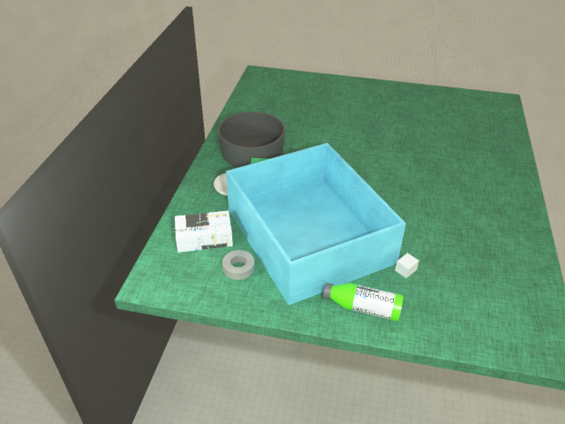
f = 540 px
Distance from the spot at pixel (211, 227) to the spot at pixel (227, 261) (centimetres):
8.7 centimetres
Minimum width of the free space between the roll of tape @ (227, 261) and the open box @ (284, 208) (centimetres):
1.6 centimetres
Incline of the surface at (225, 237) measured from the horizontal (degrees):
90 deg
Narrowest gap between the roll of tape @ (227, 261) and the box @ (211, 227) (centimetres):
3.2 centimetres
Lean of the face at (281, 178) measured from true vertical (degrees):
0 deg
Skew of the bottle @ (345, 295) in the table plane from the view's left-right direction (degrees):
17 deg
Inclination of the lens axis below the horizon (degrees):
41 deg
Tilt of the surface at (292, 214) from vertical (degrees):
90 deg
